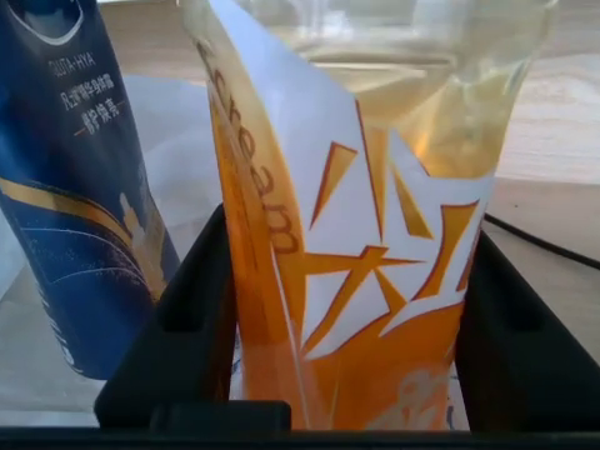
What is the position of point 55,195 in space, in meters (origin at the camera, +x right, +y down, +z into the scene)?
(-0.069, -0.008, 0.115)

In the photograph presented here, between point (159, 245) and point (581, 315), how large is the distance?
8.61 inches

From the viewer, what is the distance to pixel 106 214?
129mm

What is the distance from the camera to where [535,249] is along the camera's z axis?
27.4 centimetres

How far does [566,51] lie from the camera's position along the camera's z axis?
0.295m

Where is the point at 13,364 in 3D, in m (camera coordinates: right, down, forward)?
(-0.127, 0.062, 0.182)

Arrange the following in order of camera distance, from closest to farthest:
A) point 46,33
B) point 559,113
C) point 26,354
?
point 46,33 → point 26,354 → point 559,113

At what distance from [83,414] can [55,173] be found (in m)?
0.116

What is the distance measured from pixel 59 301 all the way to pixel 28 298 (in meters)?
0.085

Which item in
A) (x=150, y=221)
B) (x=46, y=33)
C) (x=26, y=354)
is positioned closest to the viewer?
(x=46, y=33)

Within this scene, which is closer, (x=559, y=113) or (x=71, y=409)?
(x=71, y=409)

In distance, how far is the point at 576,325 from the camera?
21.0cm

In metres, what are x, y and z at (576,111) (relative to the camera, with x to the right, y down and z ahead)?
(0.218, -0.089, 0.314)

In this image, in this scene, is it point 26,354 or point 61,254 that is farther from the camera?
point 26,354

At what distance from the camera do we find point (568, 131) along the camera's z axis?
12.70 inches

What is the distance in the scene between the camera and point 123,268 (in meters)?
0.137

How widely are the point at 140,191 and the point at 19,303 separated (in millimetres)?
102

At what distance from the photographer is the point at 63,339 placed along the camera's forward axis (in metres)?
0.147

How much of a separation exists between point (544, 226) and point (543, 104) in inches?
3.95

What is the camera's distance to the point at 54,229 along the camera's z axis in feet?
0.388

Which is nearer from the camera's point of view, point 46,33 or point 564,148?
point 46,33

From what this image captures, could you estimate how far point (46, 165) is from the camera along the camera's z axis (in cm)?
11.1

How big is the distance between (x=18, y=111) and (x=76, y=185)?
2.4 centimetres
